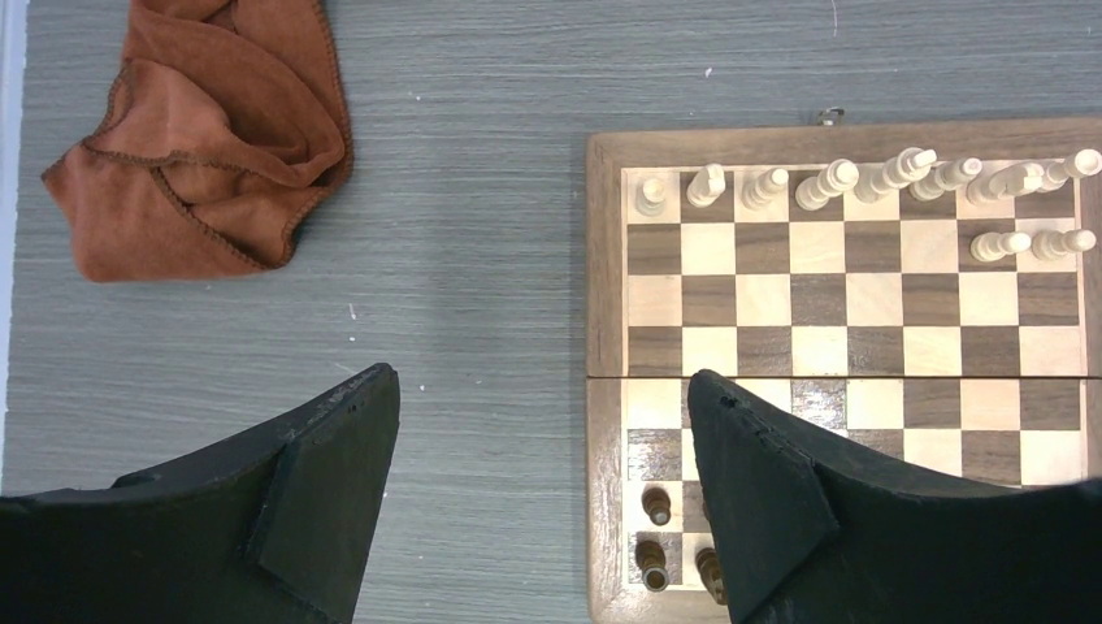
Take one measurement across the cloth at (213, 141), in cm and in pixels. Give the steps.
Real size ≈ 16.3 cm
Endpoints: (81, 141), (350, 141)
Apparent size = 350 - 81 = 269 px
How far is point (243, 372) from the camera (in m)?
0.369
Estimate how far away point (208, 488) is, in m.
0.069
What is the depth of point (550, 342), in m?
0.353
